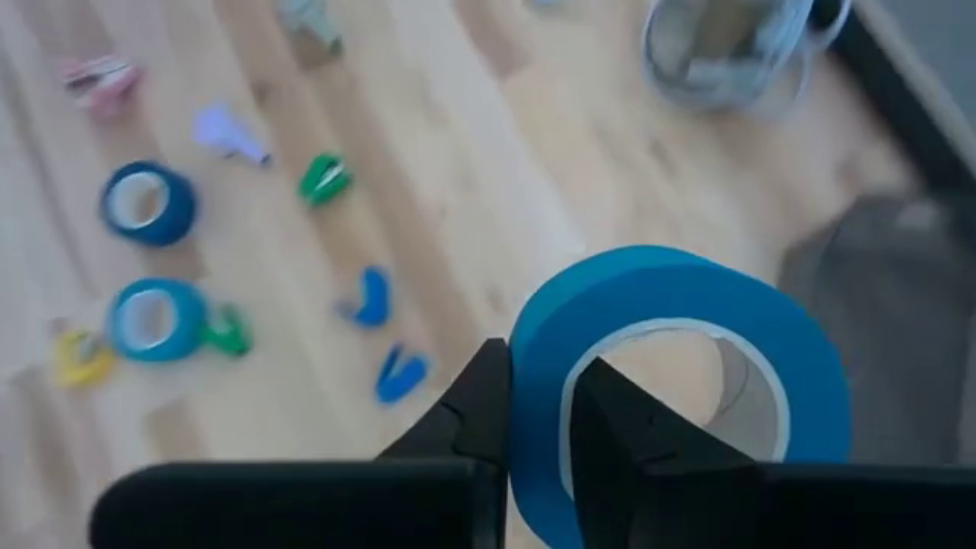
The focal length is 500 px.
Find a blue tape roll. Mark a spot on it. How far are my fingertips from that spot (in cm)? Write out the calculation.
Where the fingertips would meet: pixel (537, 361), depth ≈ 10.9 cm
Blue tape roll: pixel (147, 206), depth ≈ 37.7 cm
Forward = object depth - fingertip depth = 37.7 - 10.9 = 26.8 cm
Right of the fingertips ≈ -27.2 cm
Down from the fingertips ≈ -7.2 cm
Straight-line distance = √(forward² + right² + down²) = √(26.8² + (-27.2)² + (-7.2)²) = 38.9 cm
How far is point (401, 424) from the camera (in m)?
0.35
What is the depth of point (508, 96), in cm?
37.9
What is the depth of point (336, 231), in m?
0.38
